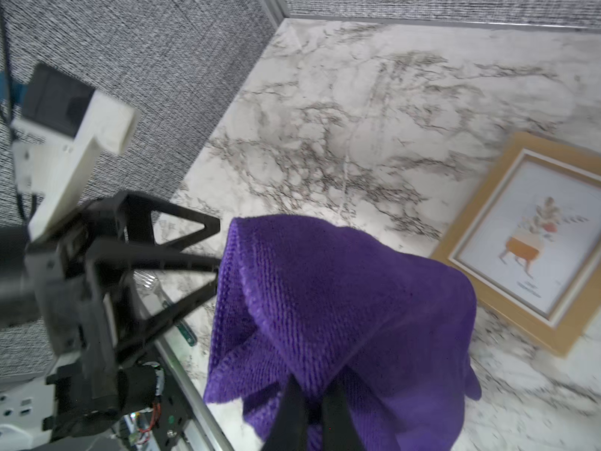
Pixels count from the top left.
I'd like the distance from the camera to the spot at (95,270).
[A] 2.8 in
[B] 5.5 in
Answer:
B
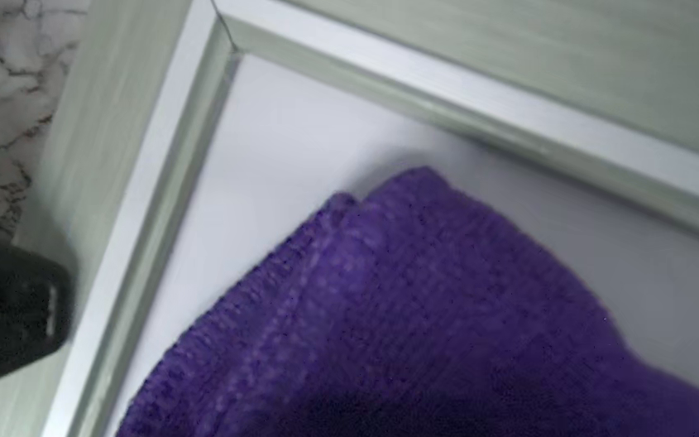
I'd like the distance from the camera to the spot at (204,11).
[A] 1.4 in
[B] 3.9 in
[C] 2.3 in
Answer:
B
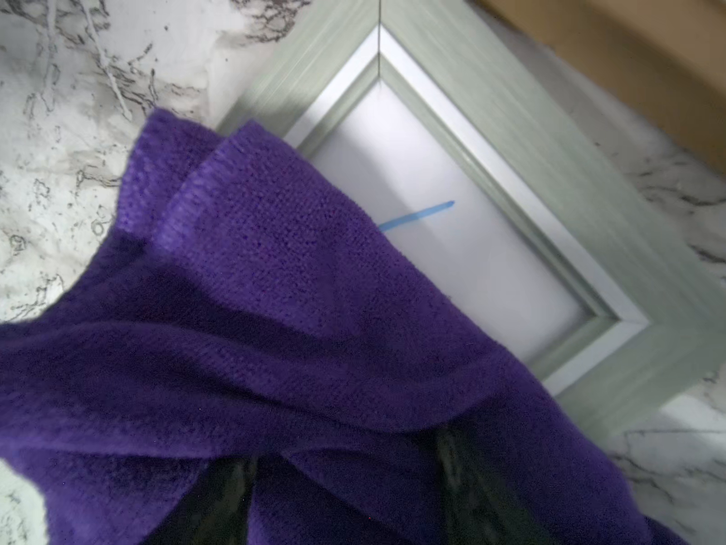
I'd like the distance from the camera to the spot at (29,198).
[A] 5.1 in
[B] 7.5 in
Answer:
A
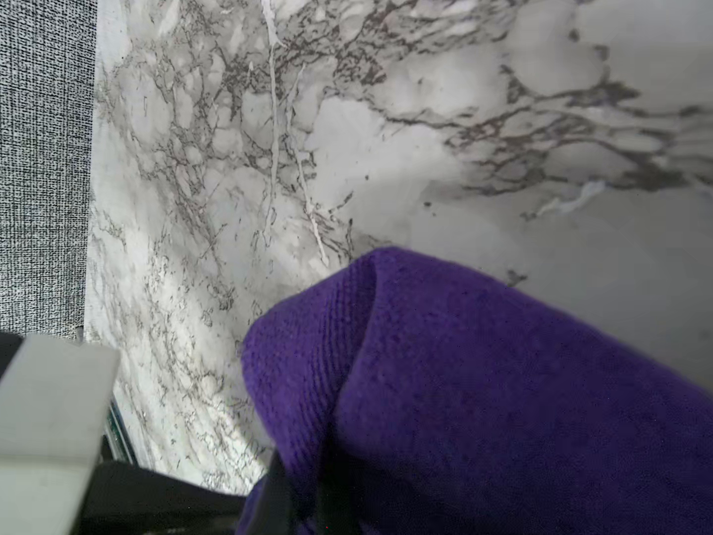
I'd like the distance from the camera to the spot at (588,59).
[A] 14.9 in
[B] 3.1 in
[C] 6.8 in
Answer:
B
